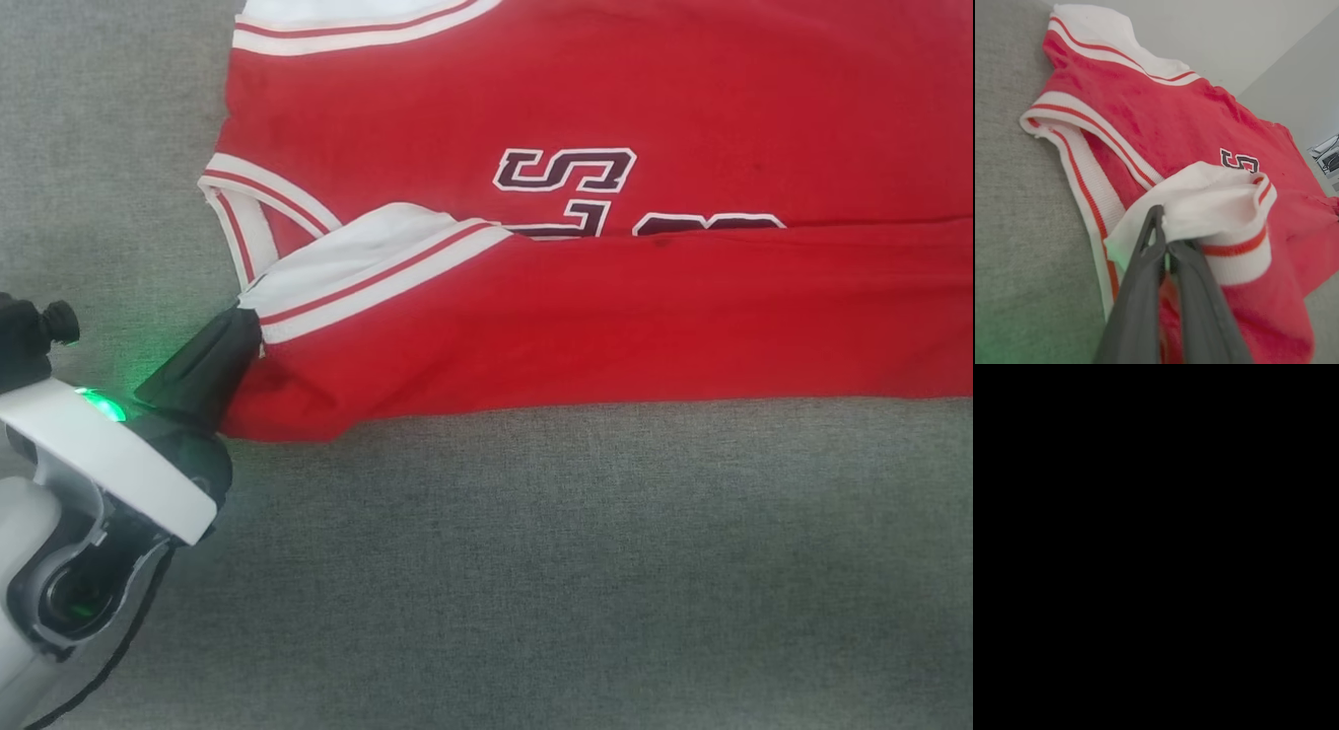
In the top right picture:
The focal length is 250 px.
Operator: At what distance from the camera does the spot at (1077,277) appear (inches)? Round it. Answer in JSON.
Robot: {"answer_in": 5}
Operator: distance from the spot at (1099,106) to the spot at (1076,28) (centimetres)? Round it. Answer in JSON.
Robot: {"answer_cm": 7}
